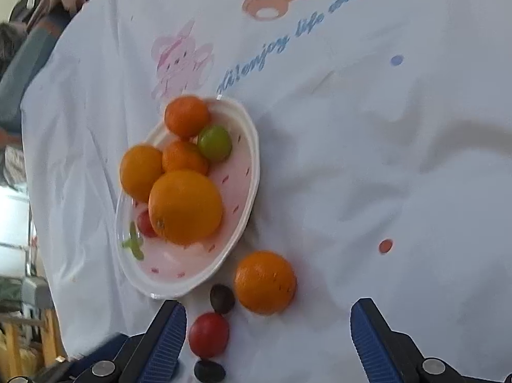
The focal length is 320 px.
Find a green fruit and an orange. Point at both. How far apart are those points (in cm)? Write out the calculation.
Green fruit: pixel (213, 142), depth ≈ 27.3 cm
Orange: pixel (264, 275), depth ≈ 19.9 cm
Difference across the image ≈ 11.5 cm
Depth difference = 27.3 − 19.9 = 7.4 cm
Distance = √(difference across the image² + depth difference²) = √(11.5² + 7.4²) = 13.7 cm
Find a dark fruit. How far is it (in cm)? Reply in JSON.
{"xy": [207, 371], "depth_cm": 22.5}
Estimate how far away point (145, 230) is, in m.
0.303
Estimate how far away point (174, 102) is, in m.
0.279
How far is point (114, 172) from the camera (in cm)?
38.7
